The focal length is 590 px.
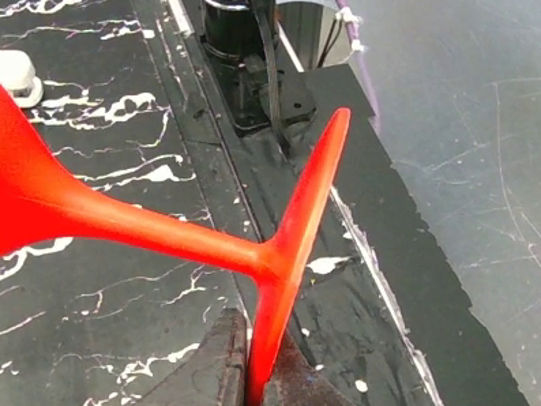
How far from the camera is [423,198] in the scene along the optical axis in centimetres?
45.3

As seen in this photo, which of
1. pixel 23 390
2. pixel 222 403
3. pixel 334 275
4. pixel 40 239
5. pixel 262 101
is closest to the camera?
pixel 222 403

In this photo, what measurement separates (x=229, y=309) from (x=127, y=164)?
151 millimetres

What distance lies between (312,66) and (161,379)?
0.306m

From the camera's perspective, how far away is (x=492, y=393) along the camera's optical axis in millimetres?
368

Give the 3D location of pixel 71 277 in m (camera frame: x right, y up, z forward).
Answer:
(-0.140, -0.052, 0.410)

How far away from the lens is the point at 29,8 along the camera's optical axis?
0.567m

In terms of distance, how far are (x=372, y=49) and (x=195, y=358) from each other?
479 millimetres

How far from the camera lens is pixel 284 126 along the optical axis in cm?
47.9

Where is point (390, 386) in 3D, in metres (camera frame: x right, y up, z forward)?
(0.077, -0.118, 0.372)

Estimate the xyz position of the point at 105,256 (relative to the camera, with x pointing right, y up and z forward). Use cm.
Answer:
(-11.8, -3.9, 41.9)

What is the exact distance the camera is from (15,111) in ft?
0.414

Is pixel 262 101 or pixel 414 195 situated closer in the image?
pixel 414 195

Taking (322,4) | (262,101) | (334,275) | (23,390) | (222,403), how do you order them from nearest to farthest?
(222,403)
(23,390)
(334,275)
(262,101)
(322,4)

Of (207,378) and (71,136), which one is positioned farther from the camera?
(71,136)

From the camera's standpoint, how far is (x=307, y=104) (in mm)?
495

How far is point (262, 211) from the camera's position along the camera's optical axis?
0.446 m

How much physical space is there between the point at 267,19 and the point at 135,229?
0.369 m

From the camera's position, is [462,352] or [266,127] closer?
[462,352]

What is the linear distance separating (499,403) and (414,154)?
0.664 ft

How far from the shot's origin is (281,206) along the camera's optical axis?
1.473 ft

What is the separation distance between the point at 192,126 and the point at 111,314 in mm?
174

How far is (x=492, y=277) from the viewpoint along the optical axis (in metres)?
0.417
